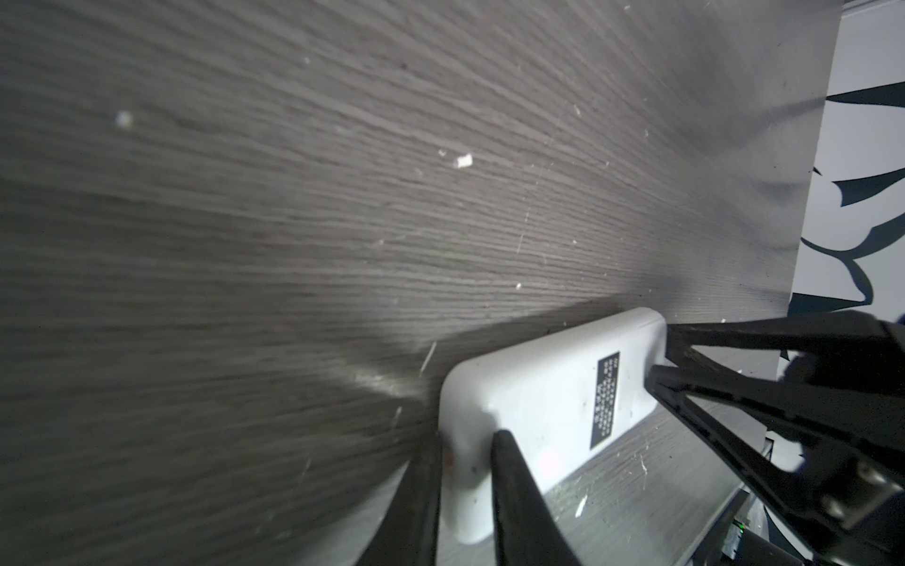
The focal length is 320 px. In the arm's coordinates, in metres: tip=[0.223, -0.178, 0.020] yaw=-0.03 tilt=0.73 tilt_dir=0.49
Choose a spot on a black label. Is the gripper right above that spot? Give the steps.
Black label: at (608, 366)
Going straight down, the gripper lands at: (459, 454)
Error right in the image: about 0.070 m
Error up in the image: about 0.010 m
Image right, in the arm's axes = (cos(yaw), sin(yaw)) = (cos(-0.03), sin(-0.03)) = (1.000, -0.030)
Image up, in the arm's axes = (-sin(yaw), cos(yaw)) = (0.030, 1.000)
Move = error right * image right + error up * image up = 0.070 * (1.000, -0.030) + 0.010 * (0.030, 1.000) = (0.070, 0.008) m
Goal = tip + move = (0.223, -0.178) + (0.070, 0.008) = (0.293, -0.170) m
Length of the move = sqrt(0.070^2 + 0.008^2) = 0.070 m
Lined up (within 0.02 m)? 0.070 >= 0.02, so no
